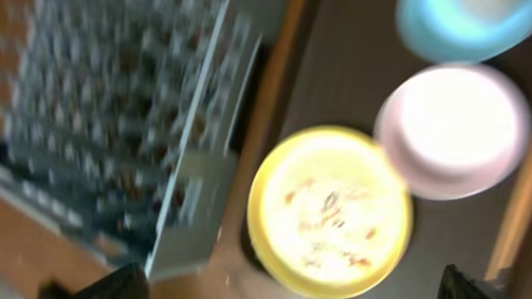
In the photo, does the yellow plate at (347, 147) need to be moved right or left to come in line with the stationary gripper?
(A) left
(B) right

A

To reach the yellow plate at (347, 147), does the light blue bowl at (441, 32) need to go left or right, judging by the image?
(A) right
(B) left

B

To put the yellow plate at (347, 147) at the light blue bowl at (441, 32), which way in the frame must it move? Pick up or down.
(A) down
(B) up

B

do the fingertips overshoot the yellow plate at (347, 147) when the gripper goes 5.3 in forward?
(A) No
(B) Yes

A

